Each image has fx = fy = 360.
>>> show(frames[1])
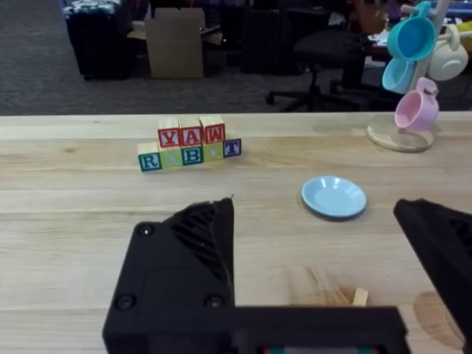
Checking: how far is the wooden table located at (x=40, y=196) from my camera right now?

0.47 metres

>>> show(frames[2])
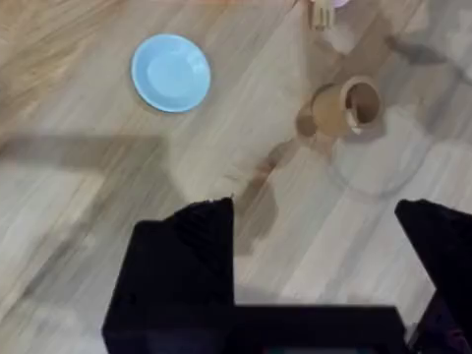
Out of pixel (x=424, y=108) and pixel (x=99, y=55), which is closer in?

pixel (x=99, y=55)

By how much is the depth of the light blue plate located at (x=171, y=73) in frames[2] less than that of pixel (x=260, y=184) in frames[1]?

0.12 metres

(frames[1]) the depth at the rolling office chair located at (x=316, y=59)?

1.97 metres

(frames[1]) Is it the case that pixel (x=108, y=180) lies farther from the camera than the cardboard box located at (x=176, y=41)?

no

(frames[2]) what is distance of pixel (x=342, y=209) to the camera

0.44 metres

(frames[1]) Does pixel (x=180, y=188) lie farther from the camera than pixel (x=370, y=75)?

no

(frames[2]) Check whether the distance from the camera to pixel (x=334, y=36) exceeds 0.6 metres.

no

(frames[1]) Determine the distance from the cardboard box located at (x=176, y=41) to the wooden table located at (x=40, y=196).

2.78 metres

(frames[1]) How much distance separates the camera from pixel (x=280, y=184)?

0.49 metres

